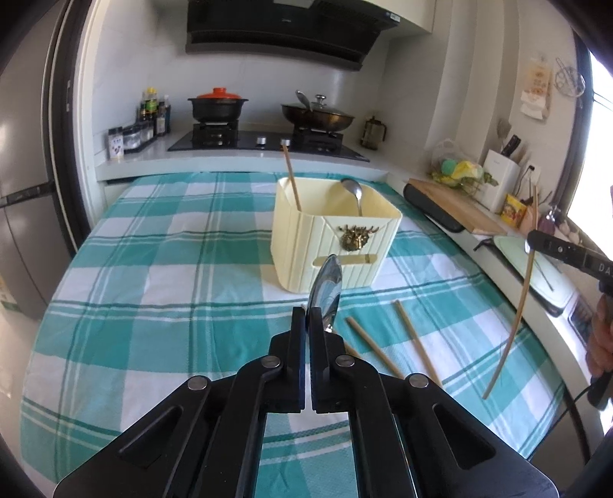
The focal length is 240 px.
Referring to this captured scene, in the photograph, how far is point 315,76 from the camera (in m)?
0.994

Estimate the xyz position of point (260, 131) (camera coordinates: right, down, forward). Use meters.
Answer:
(-0.217, -0.595, 1.036)

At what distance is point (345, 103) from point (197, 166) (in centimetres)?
94.3

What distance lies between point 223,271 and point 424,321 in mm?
315

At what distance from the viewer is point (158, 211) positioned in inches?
17.51

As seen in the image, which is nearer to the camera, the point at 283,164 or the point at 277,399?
the point at 277,399

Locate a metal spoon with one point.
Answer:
(328, 283)

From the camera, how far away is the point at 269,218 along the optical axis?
485 millimetres

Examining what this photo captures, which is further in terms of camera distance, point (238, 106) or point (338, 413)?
point (238, 106)

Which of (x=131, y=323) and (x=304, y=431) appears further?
(x=131, y=323)

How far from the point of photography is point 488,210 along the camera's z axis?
2.488 feet

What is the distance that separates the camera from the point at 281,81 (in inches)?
38.38

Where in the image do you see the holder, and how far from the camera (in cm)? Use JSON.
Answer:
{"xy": [333, 245], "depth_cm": 29.1}

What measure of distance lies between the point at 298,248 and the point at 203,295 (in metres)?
0.143

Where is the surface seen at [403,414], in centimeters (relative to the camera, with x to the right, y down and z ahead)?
(3.4, 5.5, 6.3)

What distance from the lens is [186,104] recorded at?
2.978 feet

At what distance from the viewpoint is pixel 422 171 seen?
92.8 cm

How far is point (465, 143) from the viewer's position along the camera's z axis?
81.1 cm

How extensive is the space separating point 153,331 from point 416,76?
4.302 ft
